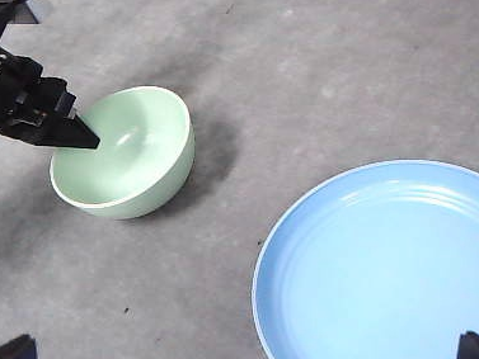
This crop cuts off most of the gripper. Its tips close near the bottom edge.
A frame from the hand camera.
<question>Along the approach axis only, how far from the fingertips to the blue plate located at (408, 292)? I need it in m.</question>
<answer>0.251 m</answer>
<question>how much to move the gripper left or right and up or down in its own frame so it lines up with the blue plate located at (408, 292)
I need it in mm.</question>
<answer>113 mm to the right, 124 mm down</answer>
